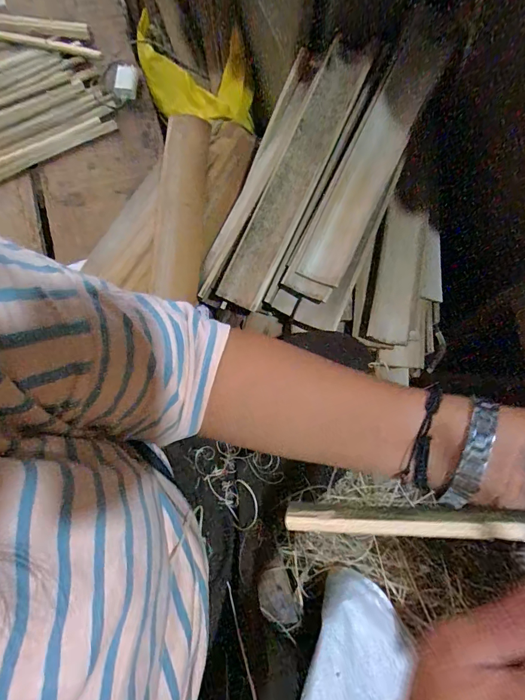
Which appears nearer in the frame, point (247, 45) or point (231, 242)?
point (231, 242)

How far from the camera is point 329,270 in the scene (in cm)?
52.4

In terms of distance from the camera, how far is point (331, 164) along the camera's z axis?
1.809 ft

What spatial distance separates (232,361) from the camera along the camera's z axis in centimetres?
26.7

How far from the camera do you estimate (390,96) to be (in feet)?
1.759

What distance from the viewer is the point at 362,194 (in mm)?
544

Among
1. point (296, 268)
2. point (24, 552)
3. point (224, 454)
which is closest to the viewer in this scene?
point (24, 552)

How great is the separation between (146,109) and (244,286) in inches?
20.74

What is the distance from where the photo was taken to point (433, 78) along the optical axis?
499 millimetres

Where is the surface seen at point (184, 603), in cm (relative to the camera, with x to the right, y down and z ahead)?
(-5.7, 18.4, 27.1)

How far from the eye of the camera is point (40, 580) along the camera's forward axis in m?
0.160

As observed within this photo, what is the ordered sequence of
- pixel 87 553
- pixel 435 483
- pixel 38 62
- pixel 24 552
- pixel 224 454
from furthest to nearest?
pixel 38 62, pixel 224 454, pixel 435 483, pixel 87 553, pixel 24 552

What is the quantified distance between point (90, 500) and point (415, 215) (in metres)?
0.595

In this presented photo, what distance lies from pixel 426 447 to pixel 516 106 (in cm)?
52.8

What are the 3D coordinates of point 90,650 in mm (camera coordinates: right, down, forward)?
(-82, 143, 179)

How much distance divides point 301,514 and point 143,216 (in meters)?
0.625

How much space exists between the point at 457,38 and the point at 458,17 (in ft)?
0.071

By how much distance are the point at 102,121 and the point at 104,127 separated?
1.2cm

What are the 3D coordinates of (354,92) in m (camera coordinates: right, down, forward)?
(0.134, -0.374, 0.543)

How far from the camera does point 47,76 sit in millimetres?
747

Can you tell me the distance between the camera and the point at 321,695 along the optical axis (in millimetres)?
424

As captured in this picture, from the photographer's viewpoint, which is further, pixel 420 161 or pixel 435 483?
pixel 420 161
